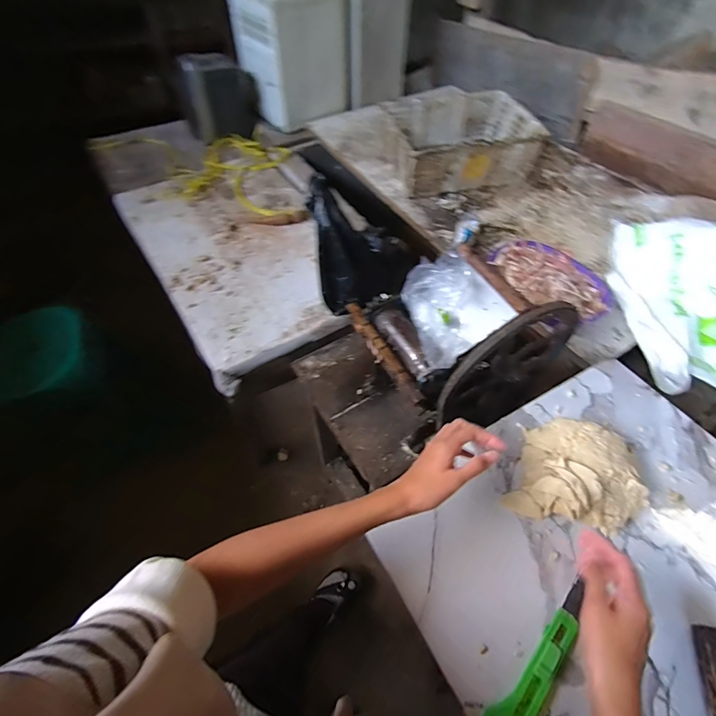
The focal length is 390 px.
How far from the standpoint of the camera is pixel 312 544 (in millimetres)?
372

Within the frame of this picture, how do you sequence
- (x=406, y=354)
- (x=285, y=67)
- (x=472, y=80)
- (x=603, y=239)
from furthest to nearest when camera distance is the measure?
1. (x=472, y=80)
2. (x=285, y=67)
3. (x=603, y=239)
4. (x=406, y=354)

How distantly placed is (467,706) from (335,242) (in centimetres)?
83.2

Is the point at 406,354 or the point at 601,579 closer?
the point at 601,579

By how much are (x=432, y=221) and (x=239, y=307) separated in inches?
25.34

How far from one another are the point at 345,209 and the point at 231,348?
1.938ft

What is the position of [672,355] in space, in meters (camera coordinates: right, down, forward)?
(0.659, -0.006, 0.819)

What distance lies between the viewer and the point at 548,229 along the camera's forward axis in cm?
119.0

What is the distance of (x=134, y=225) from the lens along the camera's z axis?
1243mm

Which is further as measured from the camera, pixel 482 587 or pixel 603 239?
pixel 603 239

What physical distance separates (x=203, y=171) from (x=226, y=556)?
4.652 feet

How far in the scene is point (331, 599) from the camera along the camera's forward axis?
102.2cm

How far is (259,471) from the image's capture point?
55.06 inches

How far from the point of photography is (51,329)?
103.4 centimetres

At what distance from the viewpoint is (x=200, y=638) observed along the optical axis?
0.307 m

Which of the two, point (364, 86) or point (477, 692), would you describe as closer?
point (477, 692)

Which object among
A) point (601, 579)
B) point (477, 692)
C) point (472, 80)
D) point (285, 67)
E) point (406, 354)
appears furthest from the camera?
point (472, 80)

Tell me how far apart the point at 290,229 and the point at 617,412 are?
1008 mm

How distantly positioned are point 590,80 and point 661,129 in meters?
0.294

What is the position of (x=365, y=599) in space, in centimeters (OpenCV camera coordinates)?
(2.3, 70.7, 114.6)

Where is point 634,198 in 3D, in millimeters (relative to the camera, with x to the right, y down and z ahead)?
(872, -503, 1234)

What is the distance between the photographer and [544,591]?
1.473 ft

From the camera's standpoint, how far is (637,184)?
135.9 centimetres
